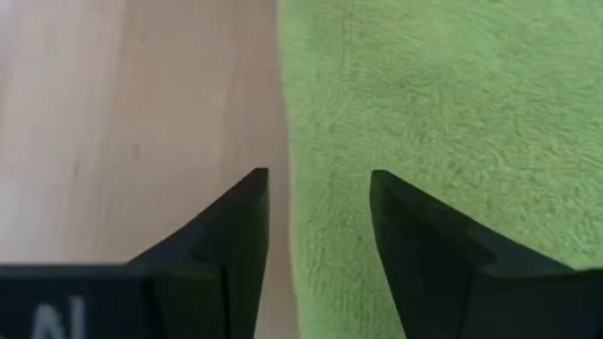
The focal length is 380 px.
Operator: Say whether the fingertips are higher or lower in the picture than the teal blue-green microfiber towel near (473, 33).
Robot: The fingertips are lower in the picture.
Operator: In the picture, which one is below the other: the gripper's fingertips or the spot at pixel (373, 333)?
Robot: In the picture, the spot at pixel (373, 333) is below the gripper's fingertips.
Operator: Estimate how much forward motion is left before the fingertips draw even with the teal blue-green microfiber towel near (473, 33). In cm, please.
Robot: 5.0cm or so.
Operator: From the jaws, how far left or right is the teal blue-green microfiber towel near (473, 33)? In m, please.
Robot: 0.058m right.
